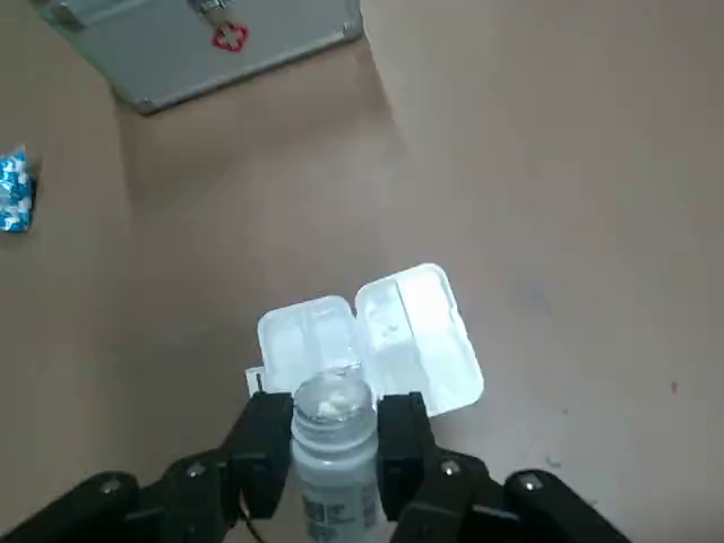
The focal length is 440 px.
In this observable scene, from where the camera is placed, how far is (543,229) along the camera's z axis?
14.14 inches

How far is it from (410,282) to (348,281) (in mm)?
56

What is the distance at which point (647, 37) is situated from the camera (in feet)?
1.302

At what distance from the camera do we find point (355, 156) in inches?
15.91

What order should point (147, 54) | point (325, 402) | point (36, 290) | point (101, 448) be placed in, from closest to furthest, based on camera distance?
point (325, 402)
point (101, 448)
point (147, 54)
point (36, 290)

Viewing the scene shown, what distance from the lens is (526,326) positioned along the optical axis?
0.339 metres

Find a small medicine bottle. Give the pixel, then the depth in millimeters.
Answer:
(334,464), 120 millimeters

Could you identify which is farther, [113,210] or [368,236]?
[113,210]

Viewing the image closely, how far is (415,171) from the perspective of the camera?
0.391 meters

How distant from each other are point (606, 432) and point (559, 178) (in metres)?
0.204

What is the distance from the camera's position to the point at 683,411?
306 millimetres

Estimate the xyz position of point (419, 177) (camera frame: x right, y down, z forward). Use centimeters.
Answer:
(4.8, -8.8, 38.9)

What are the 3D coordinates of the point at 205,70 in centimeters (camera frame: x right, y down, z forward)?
(-15.5, -19.8, 41.9)

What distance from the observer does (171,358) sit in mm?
372

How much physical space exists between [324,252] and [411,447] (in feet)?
0.911

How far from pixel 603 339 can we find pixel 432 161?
20.3cm

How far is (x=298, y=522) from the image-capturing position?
1.056ft

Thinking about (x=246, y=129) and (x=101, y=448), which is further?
(x=246, y=129)
